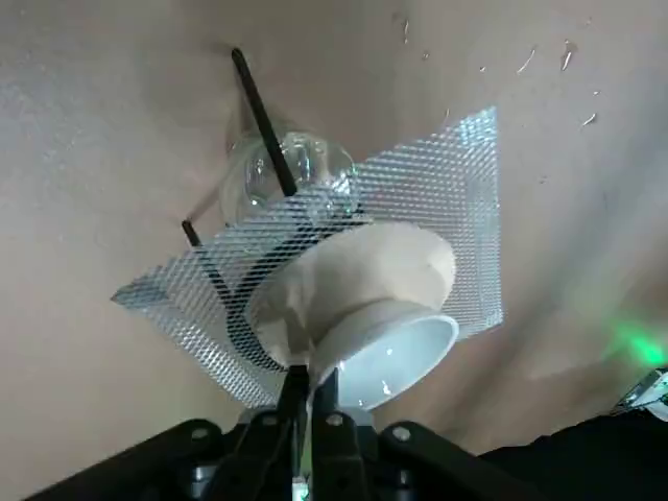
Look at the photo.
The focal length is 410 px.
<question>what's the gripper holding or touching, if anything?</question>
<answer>a small white bowl</answer>
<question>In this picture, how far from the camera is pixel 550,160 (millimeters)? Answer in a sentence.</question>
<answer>The z-distance from the camera to pixel 550,160 is 338 millimeters.</answer>
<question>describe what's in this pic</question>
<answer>A black gripper is at a small white bowl by a wire mesh sheet with a pale round center, which sits on a black-legged stand with a clear glass vessel behind it on a beige surface.</answer>
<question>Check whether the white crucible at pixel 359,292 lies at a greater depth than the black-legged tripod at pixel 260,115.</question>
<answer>No</answer>
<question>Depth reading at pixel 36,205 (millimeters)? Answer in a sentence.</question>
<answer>The distance from the camera to pixel 36,205 comes out to 219 millimeters.</answer>
